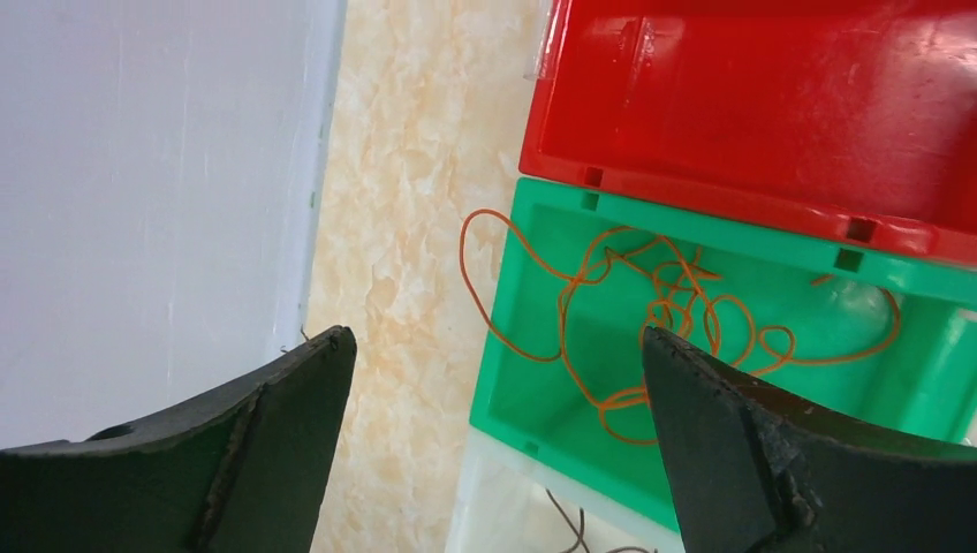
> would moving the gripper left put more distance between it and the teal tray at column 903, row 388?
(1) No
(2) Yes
2
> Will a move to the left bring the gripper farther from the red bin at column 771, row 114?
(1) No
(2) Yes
2
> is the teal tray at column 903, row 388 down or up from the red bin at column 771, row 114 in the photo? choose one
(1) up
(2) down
2
